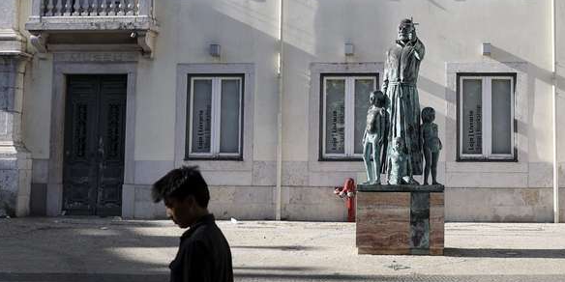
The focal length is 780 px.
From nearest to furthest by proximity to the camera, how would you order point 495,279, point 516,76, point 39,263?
point 495,279 < point 39,263 < point 516,76

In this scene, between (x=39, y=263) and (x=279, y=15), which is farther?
(x=279, y=15)

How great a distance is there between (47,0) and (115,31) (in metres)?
1.77

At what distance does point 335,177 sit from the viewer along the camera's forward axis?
17467 mm

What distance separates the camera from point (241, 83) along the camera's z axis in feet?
60.2

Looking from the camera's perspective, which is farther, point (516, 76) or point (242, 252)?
point (516, 76)

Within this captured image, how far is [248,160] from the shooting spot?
18016 mm

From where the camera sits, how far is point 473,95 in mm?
16995

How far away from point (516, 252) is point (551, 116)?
19.0 feet

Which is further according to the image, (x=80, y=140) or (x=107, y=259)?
(x=80, y=140)

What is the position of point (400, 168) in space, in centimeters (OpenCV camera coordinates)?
(180, 42, 1177)

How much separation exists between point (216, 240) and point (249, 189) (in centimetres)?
1433

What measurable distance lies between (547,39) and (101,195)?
10.8m

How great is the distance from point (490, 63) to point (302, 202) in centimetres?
525

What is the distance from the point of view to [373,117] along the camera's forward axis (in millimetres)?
12251

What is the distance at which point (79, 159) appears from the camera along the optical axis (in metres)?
19.3

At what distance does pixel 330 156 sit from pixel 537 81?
16.2ft

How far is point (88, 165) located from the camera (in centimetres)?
1919

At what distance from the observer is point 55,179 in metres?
19.1

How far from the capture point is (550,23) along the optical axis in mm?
16575

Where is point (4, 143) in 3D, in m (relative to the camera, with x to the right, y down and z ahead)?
(-6.08, 0.04, 18.89)

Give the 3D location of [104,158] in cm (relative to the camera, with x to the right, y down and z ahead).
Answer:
(-402, 40, 1911)

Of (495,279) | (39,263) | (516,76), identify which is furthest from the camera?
(516,76)
